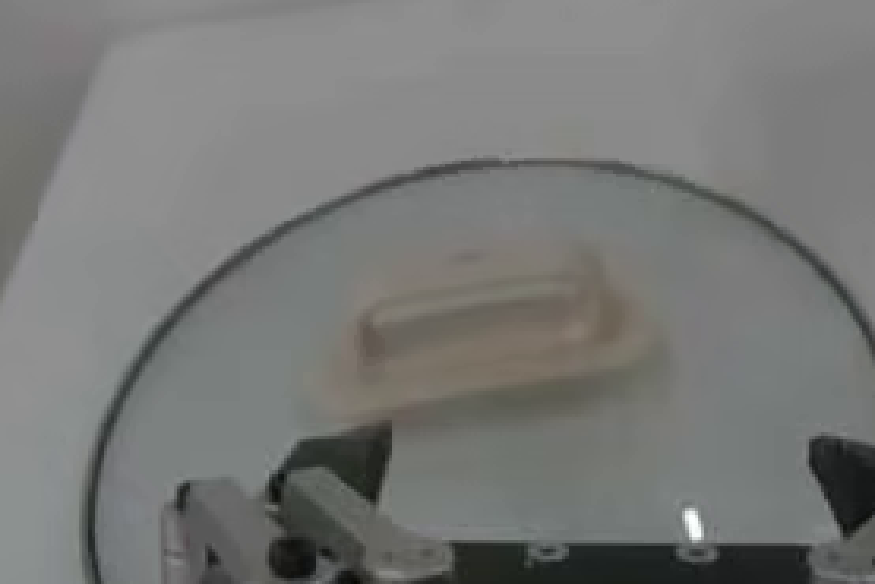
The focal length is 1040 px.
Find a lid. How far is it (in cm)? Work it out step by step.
Pixel: (639, 342)
Edges: (89, 496), (846, 296)
Size in the image = √((846 - 89)² + (496 - 296)²) = 783 px
Actual size ≈ 28.0 cm
Distance = focal length · actual size / size in the image = 1040 · 28.0 / 783 = 37.2 cm
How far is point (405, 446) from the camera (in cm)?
35.4
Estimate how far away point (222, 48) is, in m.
0.601
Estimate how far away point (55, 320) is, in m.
0.430
